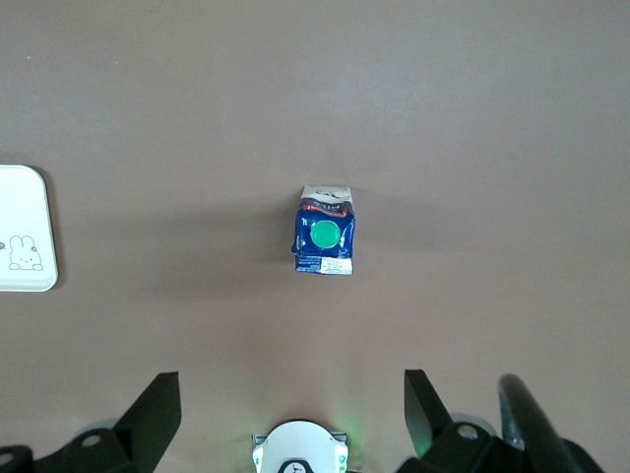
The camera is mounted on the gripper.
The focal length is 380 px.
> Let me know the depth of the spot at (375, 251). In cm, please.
The camera is 65.9 cm from the spot at (375, 251).
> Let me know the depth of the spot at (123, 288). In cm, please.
The camera is 67.8 cm from the spot at (123, 288).
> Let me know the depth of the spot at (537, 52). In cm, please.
The camera is 57.9 cm from the spot at (537, 52).
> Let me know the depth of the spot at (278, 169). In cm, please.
The camera is 62.6 cm from the spot at (278, 169).
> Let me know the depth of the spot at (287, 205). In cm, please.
The camera is 64.0 cm from the spot at (287, 205).
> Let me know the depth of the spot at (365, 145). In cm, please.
The camera is 61.6 cm from the spot at (365, 145).
